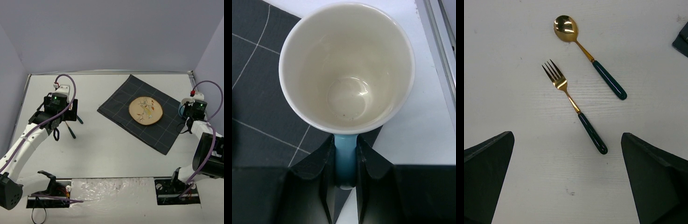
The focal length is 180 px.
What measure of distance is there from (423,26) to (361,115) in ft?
0.510

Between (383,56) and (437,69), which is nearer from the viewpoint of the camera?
(383,56)

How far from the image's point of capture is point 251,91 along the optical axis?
20.6cm

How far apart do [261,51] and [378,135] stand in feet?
0.540

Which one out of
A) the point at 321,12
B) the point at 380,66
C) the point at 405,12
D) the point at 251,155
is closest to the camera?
the point at 321,12

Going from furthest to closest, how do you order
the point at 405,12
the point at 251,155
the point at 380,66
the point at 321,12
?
the point at 405,12 > the point at 251,155 > the point at 380,66 > the point at 321,12

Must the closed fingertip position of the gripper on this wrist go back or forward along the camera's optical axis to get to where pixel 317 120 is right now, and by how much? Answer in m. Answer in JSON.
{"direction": "back", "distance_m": 0.037}

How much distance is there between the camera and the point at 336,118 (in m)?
0.159

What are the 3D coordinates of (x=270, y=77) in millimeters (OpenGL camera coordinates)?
(-83, 39, -208)

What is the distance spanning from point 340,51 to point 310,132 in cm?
9.7

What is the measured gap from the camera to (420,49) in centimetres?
21.8

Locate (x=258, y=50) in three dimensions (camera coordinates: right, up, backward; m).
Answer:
(-0.098, 0.071, -0.211)

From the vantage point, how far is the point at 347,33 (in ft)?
0.427

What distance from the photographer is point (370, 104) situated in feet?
0.526

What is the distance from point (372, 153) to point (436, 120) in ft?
0.475

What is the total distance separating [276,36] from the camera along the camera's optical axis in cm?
21.3

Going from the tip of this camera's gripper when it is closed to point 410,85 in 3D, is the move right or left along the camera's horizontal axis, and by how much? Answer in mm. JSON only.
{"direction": "right", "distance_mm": 36}

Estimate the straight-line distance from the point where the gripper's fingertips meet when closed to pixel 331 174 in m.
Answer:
0.057

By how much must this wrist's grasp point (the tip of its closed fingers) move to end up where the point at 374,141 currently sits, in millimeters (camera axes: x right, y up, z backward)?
(33, -13, -55)

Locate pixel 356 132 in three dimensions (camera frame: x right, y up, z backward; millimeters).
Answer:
(7, -12, -104)

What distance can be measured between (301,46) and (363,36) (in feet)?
0.148

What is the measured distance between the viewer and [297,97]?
116mm

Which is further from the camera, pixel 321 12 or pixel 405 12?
pixel 405 12

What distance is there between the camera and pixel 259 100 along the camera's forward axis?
20.5 cm

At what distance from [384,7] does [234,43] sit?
0.600 feet

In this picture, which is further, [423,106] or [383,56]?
[423,106]

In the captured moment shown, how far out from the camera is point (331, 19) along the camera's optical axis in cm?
11.9
